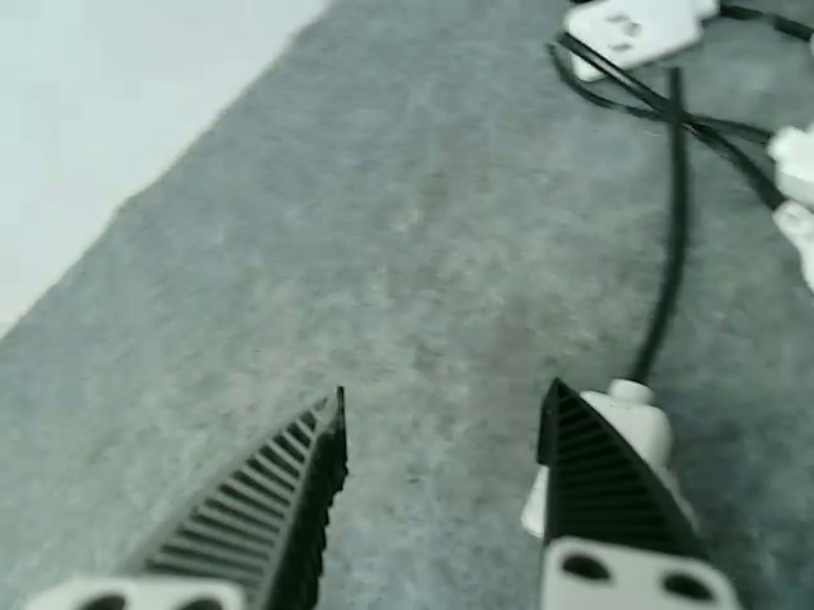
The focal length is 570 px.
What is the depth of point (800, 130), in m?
0.21
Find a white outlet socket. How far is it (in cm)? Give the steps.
Position in the image: (634, 32)
Opposite edges: (570, 34), (701, 34)
Apparent span = 701 - 570 = 131 px
Actual span ≈ 5.5 cm
Distance = focal length * actual span / apparent span = 570 * 5.5 / 131 = 23.9 cm
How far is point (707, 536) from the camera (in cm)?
17.2
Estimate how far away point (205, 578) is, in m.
0.08
